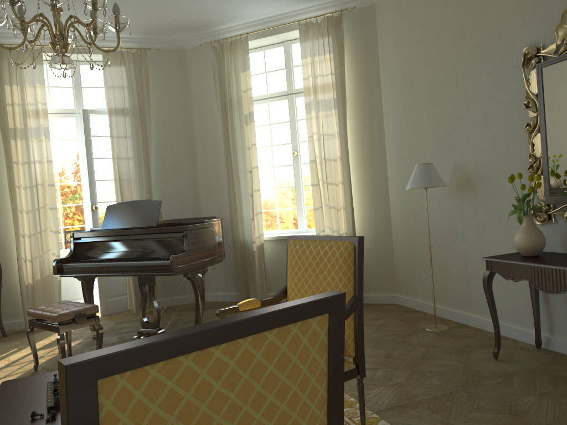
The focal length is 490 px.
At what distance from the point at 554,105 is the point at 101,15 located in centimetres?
479

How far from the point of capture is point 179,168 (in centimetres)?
675

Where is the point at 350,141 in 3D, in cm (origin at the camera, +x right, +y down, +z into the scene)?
(81, -85, 588)

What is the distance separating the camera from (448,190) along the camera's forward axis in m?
4.76

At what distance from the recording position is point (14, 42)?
603 cm

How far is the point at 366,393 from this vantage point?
10.7ft

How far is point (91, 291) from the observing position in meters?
5.30

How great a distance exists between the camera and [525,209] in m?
3.92

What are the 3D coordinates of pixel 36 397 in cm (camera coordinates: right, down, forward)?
(-116, 87, 231)

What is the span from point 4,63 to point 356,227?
4.64 m

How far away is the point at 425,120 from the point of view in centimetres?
500

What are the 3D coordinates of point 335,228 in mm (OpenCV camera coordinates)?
(617, 188, 5848)

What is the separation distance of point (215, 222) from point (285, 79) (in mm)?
2513

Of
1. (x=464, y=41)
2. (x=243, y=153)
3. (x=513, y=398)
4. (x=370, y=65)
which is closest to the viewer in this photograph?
(x=513, y=398)

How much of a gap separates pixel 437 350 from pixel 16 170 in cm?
510

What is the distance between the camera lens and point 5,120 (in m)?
5.88

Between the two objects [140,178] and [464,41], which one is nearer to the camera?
[464,41]

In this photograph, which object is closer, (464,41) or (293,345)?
(293,345)

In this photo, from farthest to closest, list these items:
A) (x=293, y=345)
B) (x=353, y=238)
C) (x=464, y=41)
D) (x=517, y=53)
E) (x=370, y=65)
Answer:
(x=370, y=65) > (x=464, y=41) > (x=517, y=53) > (x=353, y=238) > (x=293, y=345)

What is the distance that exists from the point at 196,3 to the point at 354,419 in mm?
4648

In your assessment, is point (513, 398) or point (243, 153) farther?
point (243, 153)

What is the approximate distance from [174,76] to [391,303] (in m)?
4.15

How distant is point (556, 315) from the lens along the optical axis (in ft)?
12.3
